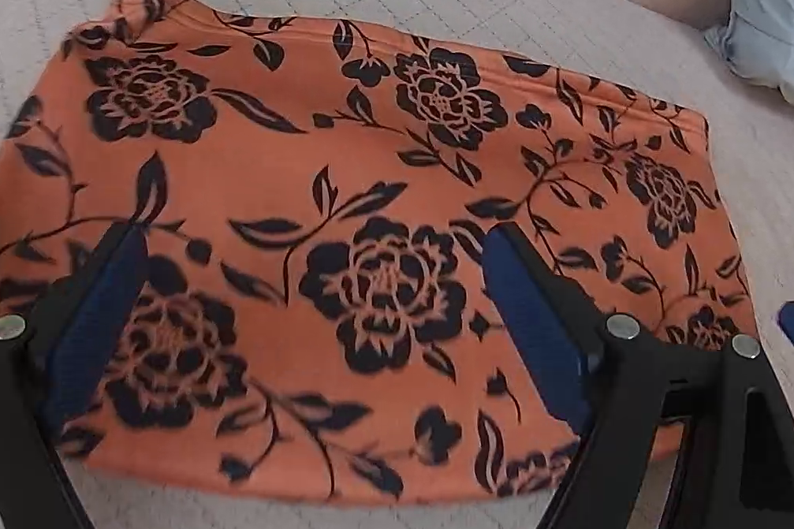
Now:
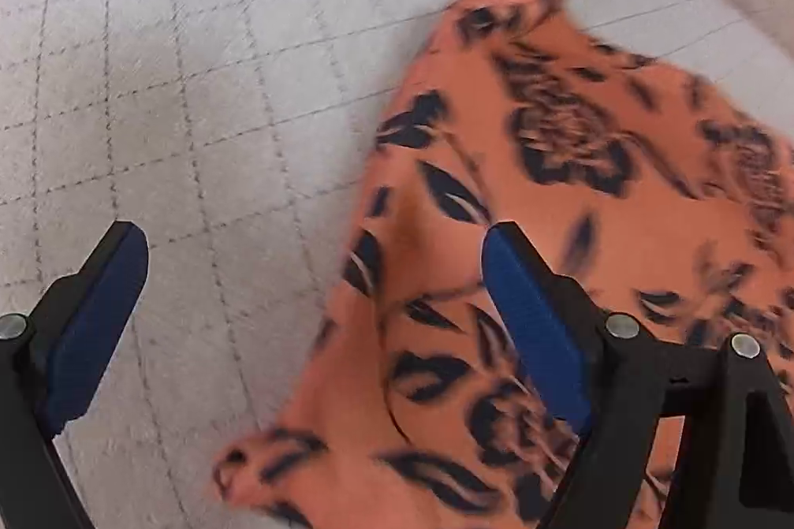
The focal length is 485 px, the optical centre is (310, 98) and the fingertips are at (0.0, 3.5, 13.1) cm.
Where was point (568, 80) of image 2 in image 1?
[177, 60]
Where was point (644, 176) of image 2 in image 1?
[222, 121]
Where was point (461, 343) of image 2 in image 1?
[54, 271]
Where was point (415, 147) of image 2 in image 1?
[16, 136]
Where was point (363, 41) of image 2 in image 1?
[28, 74]
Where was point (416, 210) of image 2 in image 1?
[16, 176]
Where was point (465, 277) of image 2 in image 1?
[55, 221]
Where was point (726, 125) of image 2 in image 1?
[399, 58]
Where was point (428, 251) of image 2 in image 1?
[30, 206]
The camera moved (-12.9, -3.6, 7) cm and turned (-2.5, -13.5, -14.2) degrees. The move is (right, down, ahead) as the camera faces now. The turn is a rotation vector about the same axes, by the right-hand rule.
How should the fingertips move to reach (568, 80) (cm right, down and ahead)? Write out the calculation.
Same point in image 1: (177, 60)
Lens distortion: too large to triangulate
Depth by eye ≈ 20.6 cm
Right of the camera ≈ 12.2 cm
Down from the camera ≈ -0.8 cm
From the fingertips = (right, down, depth) - fingertips = (12.2, -0.8, 20.6) - (0.0, 3.5, 13.1) = (12.2, -4.3, 7.5) cm
Between the fingers? no
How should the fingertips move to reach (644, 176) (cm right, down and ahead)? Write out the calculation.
Same point in image 1: (222, 121)
Lens distortion: too large to triangulate
Depth by eye ≈ 16.7 cm
Right of the camera ≈ 14.1 cm
Down from the camera ≈ 3.3 cm
From the fingertips = (right, down, depth) - fingertips = (14.1, 3.3, 16.7) - (0.0, 3.5, 13.1) = (14.1, -0.2, 3.6) cm
Between the fingers? no
